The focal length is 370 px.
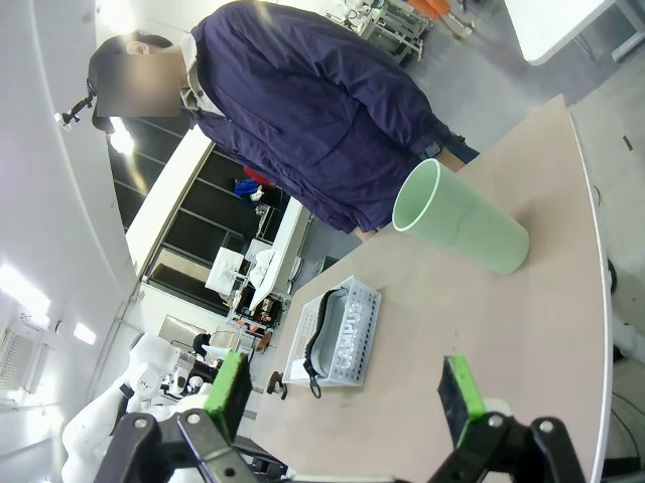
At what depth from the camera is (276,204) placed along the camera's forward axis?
5789mm

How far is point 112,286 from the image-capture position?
14.844ft

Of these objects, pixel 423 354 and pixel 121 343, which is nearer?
pixel 423 354

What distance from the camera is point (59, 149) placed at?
7.613ft

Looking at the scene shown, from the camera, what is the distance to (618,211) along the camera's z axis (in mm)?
1012

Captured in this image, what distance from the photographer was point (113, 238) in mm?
4119

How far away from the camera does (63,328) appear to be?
314.0 cm

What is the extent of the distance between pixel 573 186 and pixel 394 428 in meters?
0.42

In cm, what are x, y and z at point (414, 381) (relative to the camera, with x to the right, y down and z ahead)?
(13.6, 19.7, 50.6)

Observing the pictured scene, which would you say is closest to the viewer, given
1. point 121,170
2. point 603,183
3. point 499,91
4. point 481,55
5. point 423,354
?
point 423,354

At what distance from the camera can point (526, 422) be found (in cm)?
30.1

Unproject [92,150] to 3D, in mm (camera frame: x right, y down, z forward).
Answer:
(-2204, -950, 2887)

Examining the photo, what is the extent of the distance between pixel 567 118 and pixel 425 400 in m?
0.44

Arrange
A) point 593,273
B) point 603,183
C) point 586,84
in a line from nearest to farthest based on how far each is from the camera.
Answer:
point 593,273 < point 603,183 < point 586,84

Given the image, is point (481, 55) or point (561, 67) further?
point (481, 55)

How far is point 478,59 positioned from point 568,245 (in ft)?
9.34

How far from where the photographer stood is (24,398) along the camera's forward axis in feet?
7.61

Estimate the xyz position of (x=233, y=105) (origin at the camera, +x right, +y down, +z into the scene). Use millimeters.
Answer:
(-196, -316, 732)

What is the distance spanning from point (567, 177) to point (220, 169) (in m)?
5.73

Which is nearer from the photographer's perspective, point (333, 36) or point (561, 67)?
point (333, 36)

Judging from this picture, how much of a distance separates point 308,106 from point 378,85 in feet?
0.50

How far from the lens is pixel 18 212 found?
6.503ft

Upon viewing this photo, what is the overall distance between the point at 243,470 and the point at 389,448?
1.620ft
